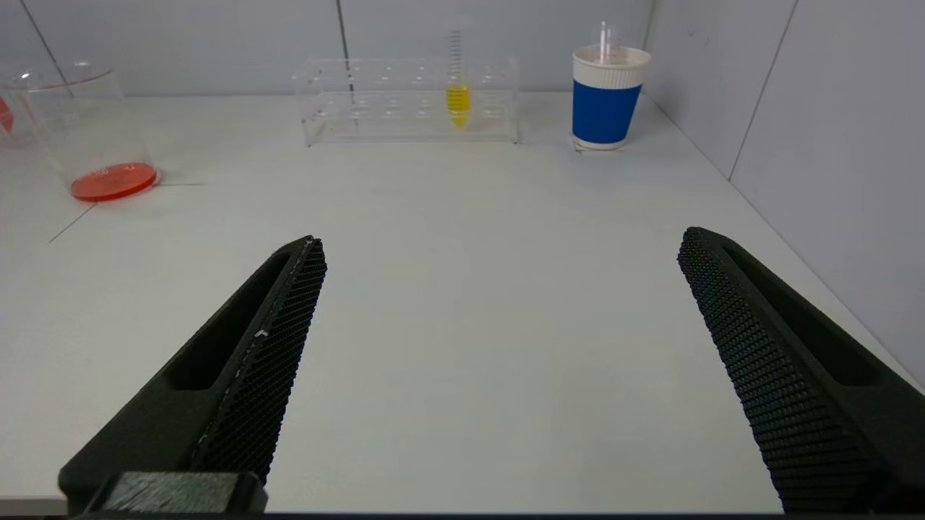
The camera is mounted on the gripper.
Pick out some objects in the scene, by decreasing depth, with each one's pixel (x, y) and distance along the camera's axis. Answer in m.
test tube: [458, 92], 0.499 m
blue paper cup: [605, 95], 0.460 m
clear plastic cup: [87, 133], 0.396 m

